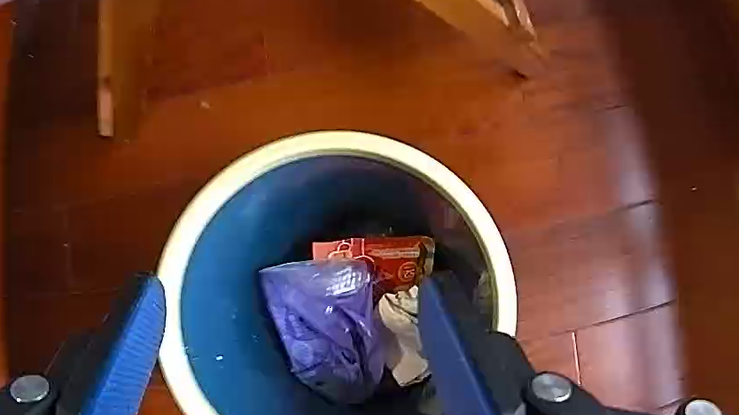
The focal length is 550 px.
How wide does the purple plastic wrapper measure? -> The purple plastic wrapper is approximately 9.5 cm in width.
